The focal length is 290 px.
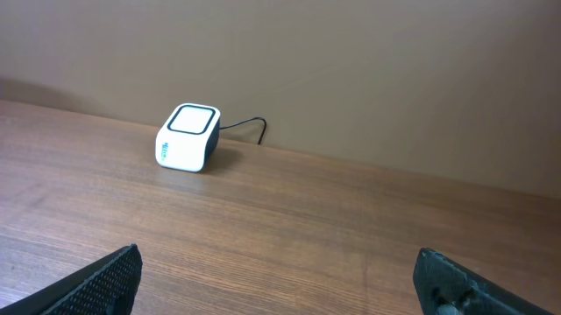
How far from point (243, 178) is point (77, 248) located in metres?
0.256

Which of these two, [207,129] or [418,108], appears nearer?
[207,129]

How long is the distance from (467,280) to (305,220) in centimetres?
35.3

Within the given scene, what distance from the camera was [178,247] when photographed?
0.340 meters

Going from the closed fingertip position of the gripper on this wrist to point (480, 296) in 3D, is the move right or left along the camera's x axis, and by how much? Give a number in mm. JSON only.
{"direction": "right", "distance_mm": 47}

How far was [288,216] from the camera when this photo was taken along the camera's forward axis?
0.421 metres

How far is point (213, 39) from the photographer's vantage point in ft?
1.873

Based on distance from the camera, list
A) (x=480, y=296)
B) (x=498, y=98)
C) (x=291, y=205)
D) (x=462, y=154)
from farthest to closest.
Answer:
(x=462, y=154) > (x=498, y=98) > (x=291, y=205) > (x=480, y=296)

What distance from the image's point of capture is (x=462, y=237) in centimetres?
42.5

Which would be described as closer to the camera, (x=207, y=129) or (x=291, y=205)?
(x=291, y=205)

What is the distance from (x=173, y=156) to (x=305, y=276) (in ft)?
0.997

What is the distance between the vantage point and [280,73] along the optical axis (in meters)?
0.575

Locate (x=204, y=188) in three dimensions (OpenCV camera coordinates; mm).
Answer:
(-118, 52, 460)

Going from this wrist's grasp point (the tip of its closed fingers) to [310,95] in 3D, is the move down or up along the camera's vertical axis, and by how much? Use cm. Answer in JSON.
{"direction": "up", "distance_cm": 16.0}

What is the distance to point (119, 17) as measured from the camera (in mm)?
586

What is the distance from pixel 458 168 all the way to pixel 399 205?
21.1 cm

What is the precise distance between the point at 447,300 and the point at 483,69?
576 millimetres

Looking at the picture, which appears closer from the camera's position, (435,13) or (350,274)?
(350,274)

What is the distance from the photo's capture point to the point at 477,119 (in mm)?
546

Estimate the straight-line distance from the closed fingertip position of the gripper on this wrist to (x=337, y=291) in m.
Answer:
0.252

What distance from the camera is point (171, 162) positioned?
0.496 metres

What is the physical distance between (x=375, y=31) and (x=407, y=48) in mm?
66

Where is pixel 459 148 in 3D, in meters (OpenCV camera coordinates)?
(0.370, -0.017, 0.574)

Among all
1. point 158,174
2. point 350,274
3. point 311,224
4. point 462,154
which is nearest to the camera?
point 350,274

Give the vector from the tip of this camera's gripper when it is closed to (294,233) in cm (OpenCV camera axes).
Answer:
(2.4, 7.0, 29.3)

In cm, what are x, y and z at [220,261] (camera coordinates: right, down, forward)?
(-6.6, 12.1, 32.8)

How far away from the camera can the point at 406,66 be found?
0.529 m
